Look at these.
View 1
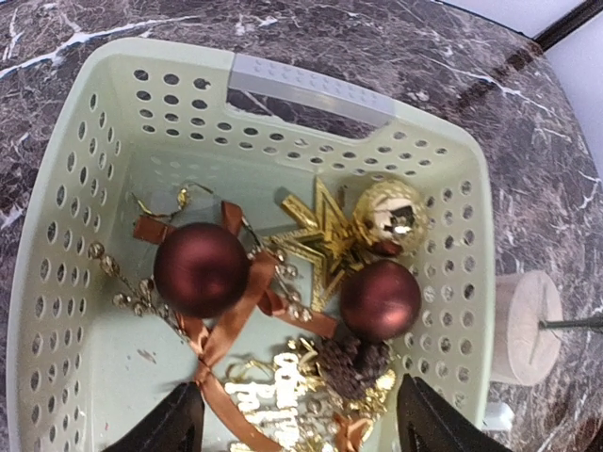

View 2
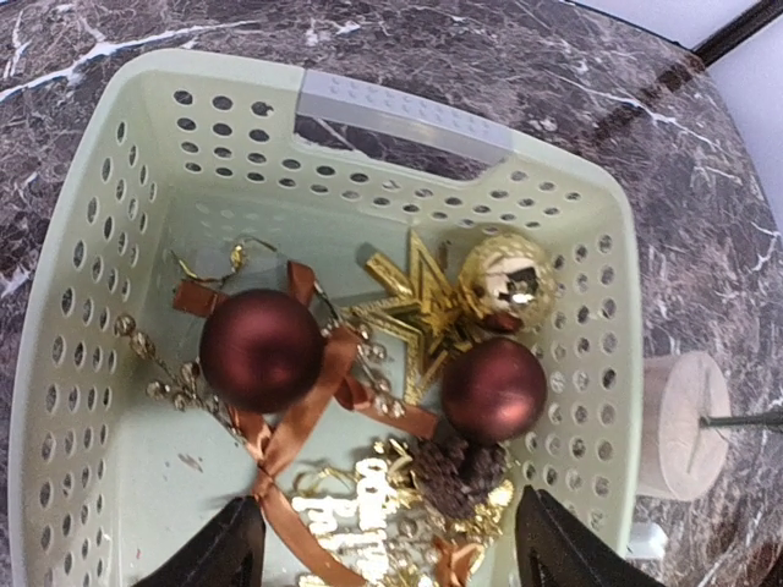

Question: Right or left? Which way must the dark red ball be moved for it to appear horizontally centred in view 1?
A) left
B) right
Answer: B

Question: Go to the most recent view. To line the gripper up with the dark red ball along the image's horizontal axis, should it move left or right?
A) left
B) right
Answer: A

